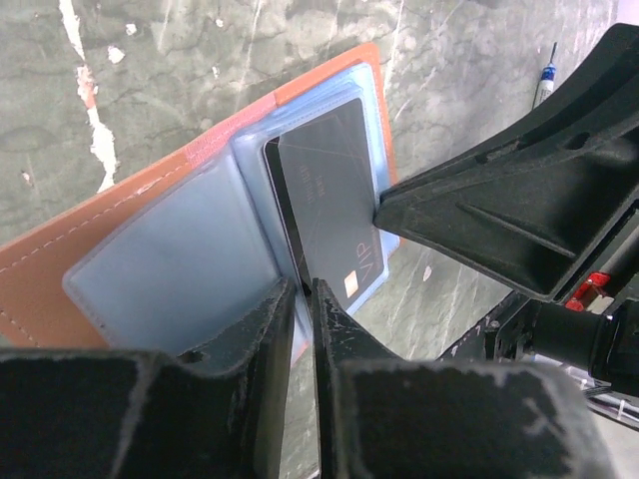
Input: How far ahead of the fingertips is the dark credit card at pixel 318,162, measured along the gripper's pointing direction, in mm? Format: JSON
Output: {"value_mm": 33}
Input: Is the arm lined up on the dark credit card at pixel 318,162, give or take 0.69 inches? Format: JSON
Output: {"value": false}
